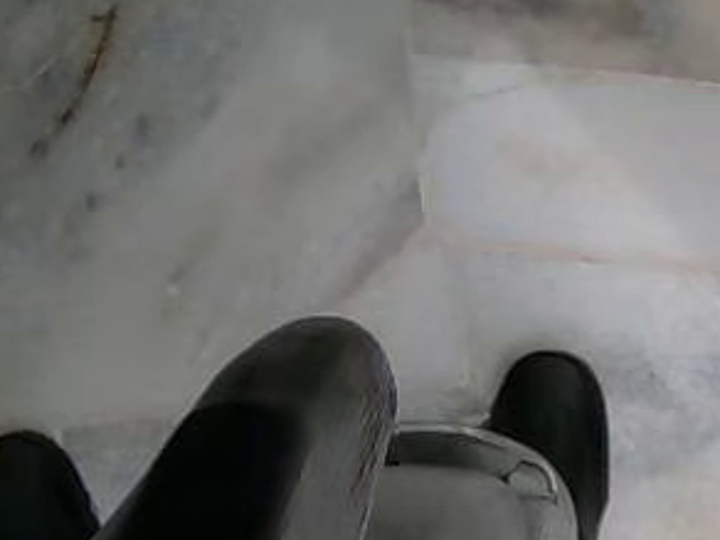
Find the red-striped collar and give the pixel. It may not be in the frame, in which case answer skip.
skip

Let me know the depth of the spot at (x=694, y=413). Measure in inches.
Roughly 23.5 inches.

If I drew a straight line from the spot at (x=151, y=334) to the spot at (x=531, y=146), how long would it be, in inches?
Roughly 10.6 inches.

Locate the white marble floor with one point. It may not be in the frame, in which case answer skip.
(x=676, y=57)

